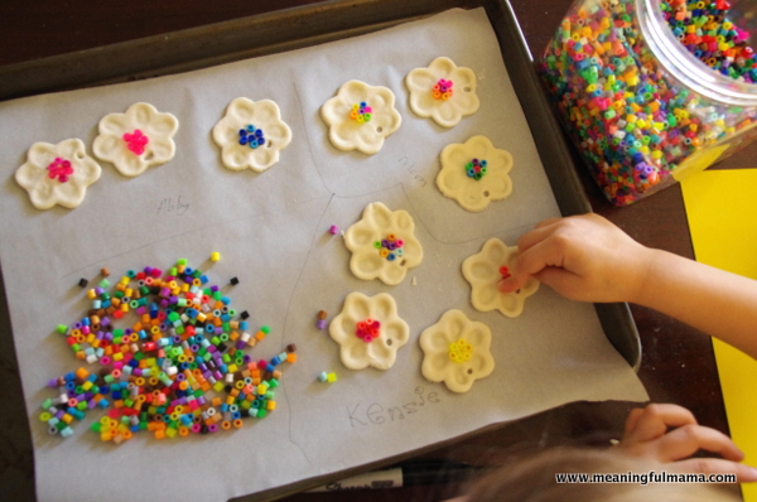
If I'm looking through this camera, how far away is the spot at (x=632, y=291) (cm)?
39.4
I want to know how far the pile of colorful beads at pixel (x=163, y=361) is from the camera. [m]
0.387
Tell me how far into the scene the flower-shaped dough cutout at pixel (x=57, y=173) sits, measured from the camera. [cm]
40.3
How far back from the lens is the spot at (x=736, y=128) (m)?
0.395
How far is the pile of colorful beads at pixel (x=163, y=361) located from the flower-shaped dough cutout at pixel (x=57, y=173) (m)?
0.127
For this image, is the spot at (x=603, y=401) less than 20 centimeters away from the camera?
Nope
